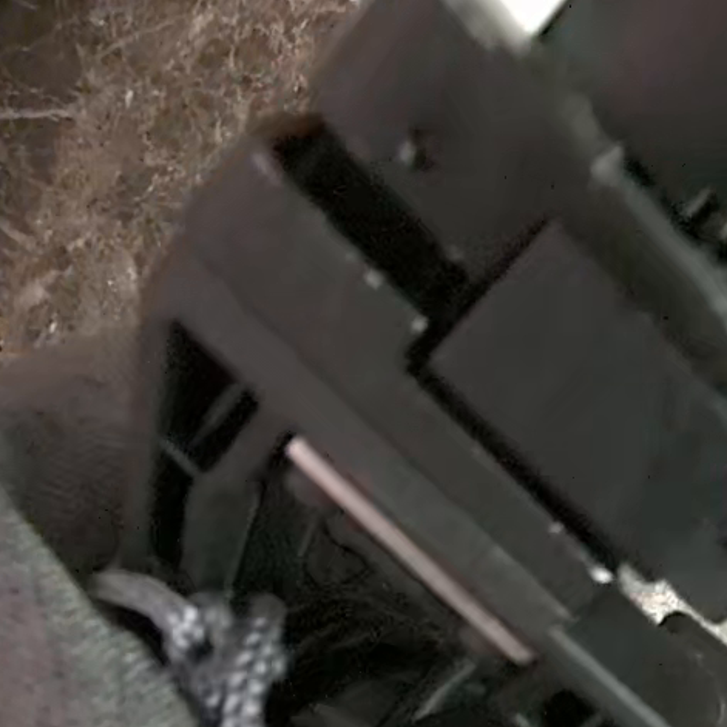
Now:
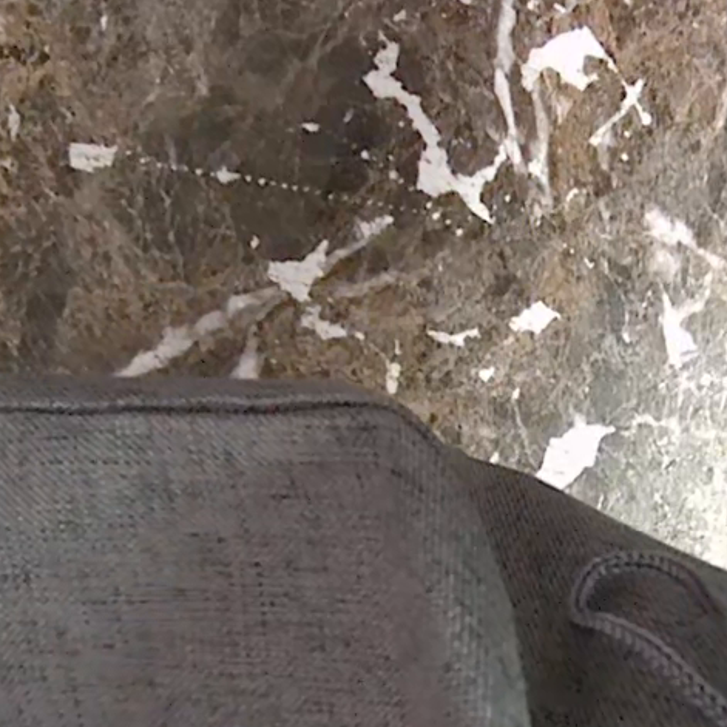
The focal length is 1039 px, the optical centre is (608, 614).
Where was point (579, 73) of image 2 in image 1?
hidden
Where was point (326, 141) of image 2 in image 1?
hidden
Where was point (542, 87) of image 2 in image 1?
hidden
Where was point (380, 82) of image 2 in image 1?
hidden
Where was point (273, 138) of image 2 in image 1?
hidden
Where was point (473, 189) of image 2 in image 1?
hidden
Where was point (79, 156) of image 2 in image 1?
hidden
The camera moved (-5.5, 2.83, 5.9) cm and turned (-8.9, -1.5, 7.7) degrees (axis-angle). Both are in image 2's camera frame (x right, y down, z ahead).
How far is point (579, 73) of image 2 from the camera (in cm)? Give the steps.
Same point in image 1: hidden, so can't triangulate
Depth by eye ≈ 30.3 cm
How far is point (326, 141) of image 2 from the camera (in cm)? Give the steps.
Same point in image 1: hidden, so can't triangulate
Depth by eye ≈ 28.4 cm
